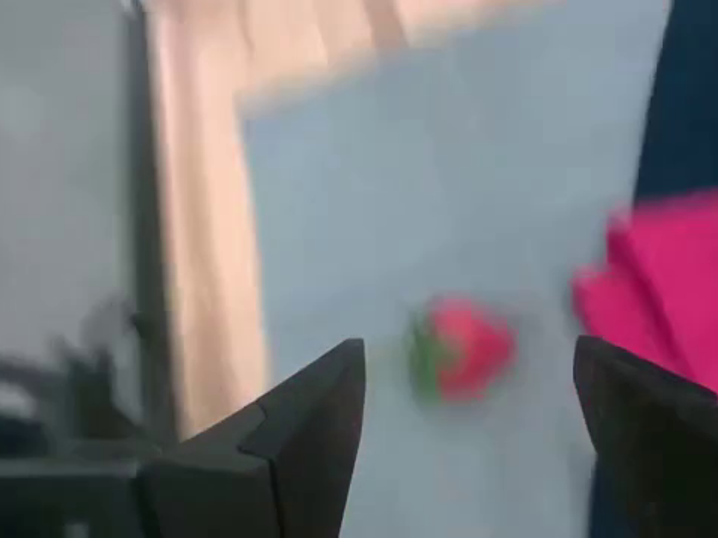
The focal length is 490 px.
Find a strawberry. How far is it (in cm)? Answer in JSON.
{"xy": [459, 348], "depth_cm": 17.9}
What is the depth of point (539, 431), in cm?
17.2
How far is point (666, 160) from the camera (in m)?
0.20
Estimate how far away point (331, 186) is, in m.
0.23
